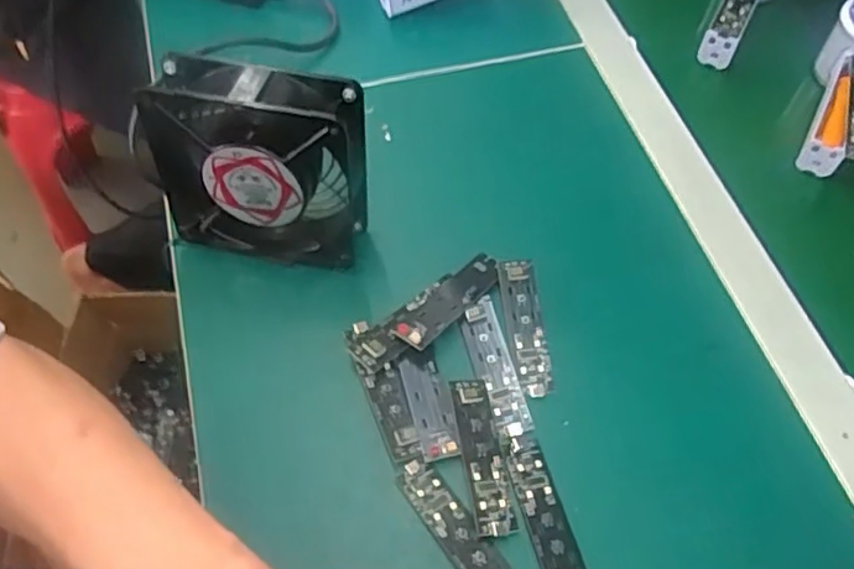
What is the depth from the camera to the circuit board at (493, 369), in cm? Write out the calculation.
Opposite edges: (472, 305), (518, 439)
Physical size across the view ≈ 8.6 cm
Apparent size = √((518 - 472)² + (439 - 305)²) = 142 px
Focal length ≈ 700 px
Depth = focal length × physical size / apparent size = 700 × 8.6 / 142 = 42.4 cm
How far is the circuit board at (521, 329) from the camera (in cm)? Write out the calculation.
Opposite edges: (512, 260), (538, 399)
Physical size across the view ≈ 8.8 cm
Apparent size = √((538 - 512)² + (399 - 260)²) = 141 px
Depth = focal length × physical size / apparent size = 700 × 8.8 / 141 = 43.7 cm
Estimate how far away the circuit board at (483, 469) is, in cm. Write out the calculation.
Opposite edges: (465, 380), (500, 538)
Physical size across the view ≈ 9.2 cm
Apparent size = √((500 - 465)² + (538 - 380)²) = 162 px
Depth = focal length × physical size / apparent size = 700 × 9.2 / 162 = 39.8 cm
